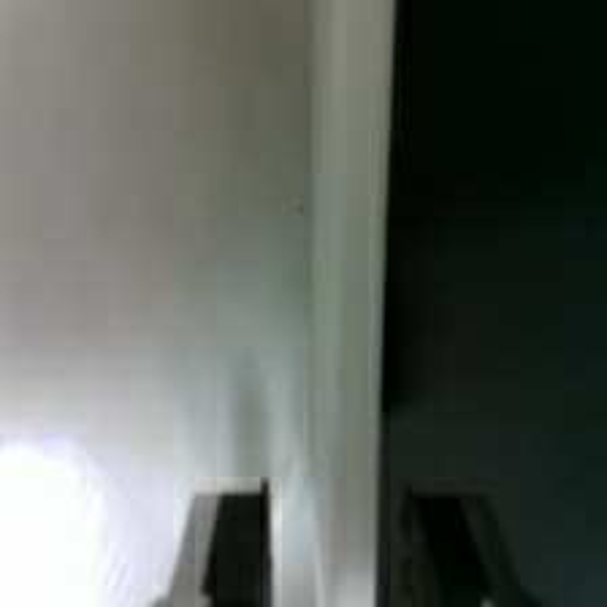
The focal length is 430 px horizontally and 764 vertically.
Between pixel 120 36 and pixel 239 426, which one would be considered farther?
pixel 239 426

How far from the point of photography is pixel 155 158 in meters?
0.098

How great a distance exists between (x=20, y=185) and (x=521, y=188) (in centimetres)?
11.9

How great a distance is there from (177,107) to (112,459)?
0.176ft

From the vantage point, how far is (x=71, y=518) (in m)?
0.112

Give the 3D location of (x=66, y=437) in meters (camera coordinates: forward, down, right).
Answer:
(0.108, 0.020, -0.060)

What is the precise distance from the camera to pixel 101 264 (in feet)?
0.331

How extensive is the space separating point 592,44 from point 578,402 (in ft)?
0.183

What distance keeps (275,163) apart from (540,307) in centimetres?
7.5

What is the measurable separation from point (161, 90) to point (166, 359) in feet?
0.120

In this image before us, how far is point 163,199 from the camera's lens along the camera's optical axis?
0.327 feet

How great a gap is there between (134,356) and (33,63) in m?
0.042

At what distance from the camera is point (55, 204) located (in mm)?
97

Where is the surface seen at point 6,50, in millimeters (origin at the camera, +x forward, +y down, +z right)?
(90, -29, -63)

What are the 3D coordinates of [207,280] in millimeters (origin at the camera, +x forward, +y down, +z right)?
(105, -3, -25)

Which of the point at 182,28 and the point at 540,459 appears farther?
the point at 540,459

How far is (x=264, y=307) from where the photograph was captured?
0.353 feet

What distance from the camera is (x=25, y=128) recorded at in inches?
3.67

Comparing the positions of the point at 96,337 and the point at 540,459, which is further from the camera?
the point at 540,459

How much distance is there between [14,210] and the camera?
96mm

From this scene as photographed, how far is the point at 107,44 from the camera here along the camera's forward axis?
0.303 ft
